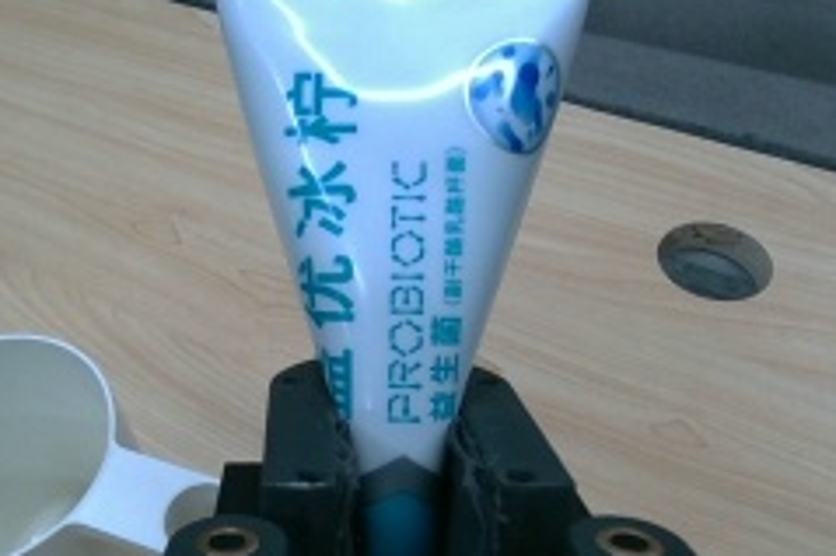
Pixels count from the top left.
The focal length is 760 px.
1. The round dark port should sit in the middle of the final image. Adding canvas is not allowed, only trimming: which side, left or right?
left
2. If something were placed exactly halfway between the tube and the round dark port, would it appear to the left of the tube?
no
3. If the rule is 'grab the round dark port unless it is farther from the camera than the tube', should the round dark port be grabbed?
no
